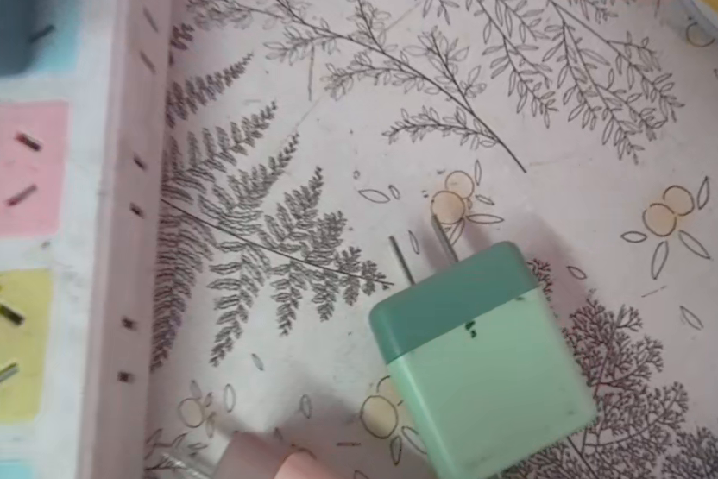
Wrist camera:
Operator: If you ran np.fliplr on the photo, which side would the green adapter appear on, right or left?
A. right
B. left
Robot: B. left
Operator: Would turning the camera to the left make the green adapter drift toward the edge of the frame?
A. no
B. yes
Robot: B. yes
